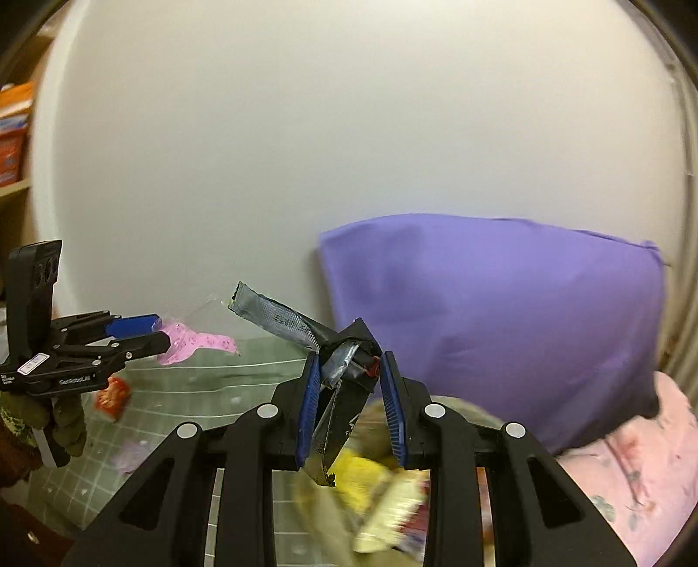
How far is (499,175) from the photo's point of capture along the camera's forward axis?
36.5cm

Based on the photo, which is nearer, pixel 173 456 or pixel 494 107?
pixel 173 456

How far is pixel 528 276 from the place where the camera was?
33.0 cm

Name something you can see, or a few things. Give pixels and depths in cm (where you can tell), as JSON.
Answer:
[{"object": "red wrapper", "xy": [114, 397]}, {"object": "shelf", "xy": [13, 189]}, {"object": "pink pack", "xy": [196, 343], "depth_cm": 21.3}, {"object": "purple pillow", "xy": [493, 314], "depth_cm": 32.0}, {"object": "pink blanket", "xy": [633, 471]}, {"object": "pale purple scrap", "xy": [131, 454]}]

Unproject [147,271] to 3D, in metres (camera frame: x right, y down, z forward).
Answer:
(-0.334, -0.037, 0.362)

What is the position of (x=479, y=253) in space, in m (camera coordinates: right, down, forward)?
(0.182, -0.056, 0.336)

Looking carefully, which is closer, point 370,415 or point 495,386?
point 370,415

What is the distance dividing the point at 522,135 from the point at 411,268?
329mm

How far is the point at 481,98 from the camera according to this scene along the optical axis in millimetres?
305

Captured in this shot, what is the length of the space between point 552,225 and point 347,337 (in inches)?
20.95

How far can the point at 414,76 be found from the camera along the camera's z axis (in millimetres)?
288

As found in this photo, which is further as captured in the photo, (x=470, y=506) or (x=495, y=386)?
(x=495, y=386)

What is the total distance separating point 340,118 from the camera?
0.313 metres

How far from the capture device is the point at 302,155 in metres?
0.330

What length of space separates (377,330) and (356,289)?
59mm

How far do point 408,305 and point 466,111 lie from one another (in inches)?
12.36

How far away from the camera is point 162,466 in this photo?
1.95 inches

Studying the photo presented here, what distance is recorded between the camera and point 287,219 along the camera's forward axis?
0.364 meters
